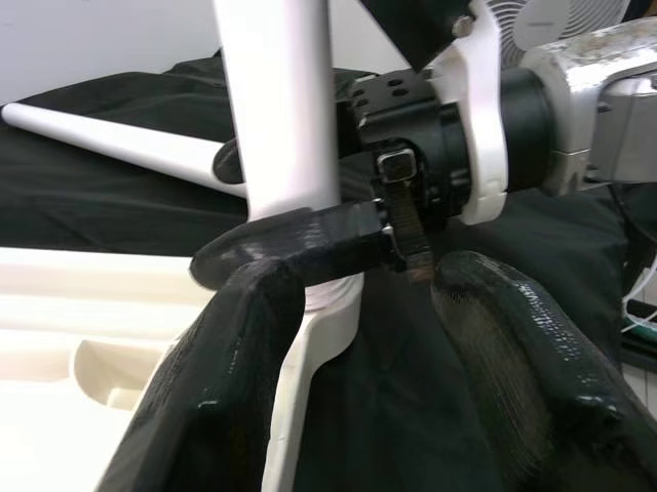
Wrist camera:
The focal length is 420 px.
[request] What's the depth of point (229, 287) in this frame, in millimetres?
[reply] Roughly 80 millimetres from the viewpoint.
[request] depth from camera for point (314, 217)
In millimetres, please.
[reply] 140 millimetres, roughly.
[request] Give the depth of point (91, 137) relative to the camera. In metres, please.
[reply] That's 0.352 metres.
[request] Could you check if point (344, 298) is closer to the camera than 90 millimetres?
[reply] No.
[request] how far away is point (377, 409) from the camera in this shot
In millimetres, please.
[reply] Estimated at 193 millimetres.
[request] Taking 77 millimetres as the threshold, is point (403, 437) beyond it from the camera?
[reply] Yes.
